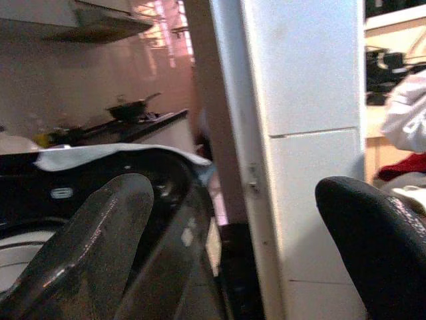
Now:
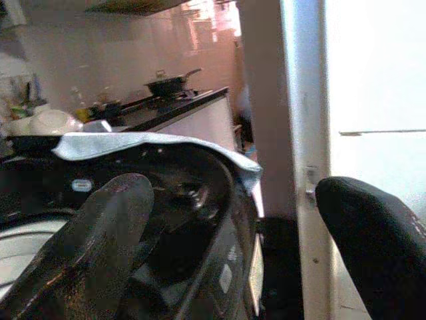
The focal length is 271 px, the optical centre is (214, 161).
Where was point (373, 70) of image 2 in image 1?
[287, 89]
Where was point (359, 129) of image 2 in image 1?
[283, 132]
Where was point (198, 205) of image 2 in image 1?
[164, 194]
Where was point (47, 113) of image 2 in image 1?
[6, 139]
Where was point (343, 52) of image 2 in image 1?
[265, 76]
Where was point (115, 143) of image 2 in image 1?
[91, 154]
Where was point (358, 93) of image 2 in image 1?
[279, 106]
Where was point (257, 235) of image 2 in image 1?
[213, 219]
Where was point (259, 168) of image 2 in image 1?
[209, 163]
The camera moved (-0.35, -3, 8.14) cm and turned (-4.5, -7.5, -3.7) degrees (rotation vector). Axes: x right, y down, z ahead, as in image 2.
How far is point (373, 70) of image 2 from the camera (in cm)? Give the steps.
Match in image 1: (287, 89)
Lens distortion: small
With the camera's turn undone = (287, 89) rotated by (4.5, 7.5, 3.7) degrees = (335, 68)
Shift in x = 335 - 373 = -38 px
Pixels from centre = 335 - 214 = 121 px
Depth = (focal length * move right - pixels from centre * move ahead) / shift = (271 * (-0.35) - 121 * 8.14) / (-38) = (-94.85 - 984.94) / (-38) = -1079.79 / (-38) = 28.4 cm
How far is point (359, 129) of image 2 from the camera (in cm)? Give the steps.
Match in image 1: (283, 132)
Lens distortion: small
With the camera's turn undone = (283, 132) rotated by (4.5, 7.5, 3.7) degrees = (326, 114)
Shift in x = 326 - 359 = -33 px
Pixels from centre = 326 - 214 = 112 px
Depth = (focal length * move right - pixels from centre * move ahead) / shift = (271 * (-0.35) - 112 * 8.14) / (-33) = (-94.85 - 911.68) / (-33) = -1006.53 / (-33) = 30.5 cm
